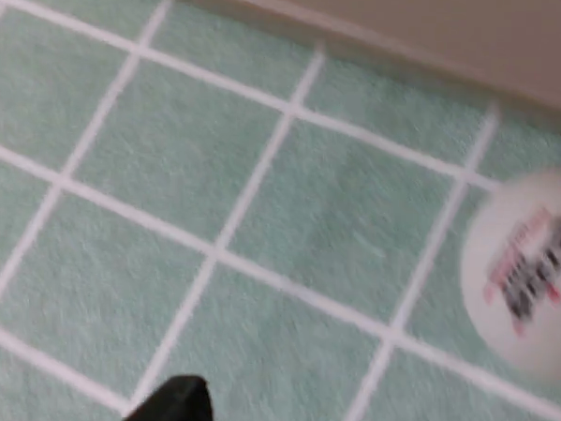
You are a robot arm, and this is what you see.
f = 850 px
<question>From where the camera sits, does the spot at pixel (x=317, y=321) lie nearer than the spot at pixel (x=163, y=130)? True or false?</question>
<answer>True.</answer>
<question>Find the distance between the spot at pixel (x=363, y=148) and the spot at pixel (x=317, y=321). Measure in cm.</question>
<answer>~4.2 cm.</answer>
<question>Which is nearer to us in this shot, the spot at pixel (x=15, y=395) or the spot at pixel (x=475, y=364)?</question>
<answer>The spot at pixel (x=475, y=364).</answer>
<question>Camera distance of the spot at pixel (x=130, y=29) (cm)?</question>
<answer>~23.5 cm.</answer>
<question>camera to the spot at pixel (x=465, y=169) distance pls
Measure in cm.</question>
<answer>~19.1 cm.</answer>
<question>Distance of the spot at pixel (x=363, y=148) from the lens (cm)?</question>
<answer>~20.1 cm.</answer>
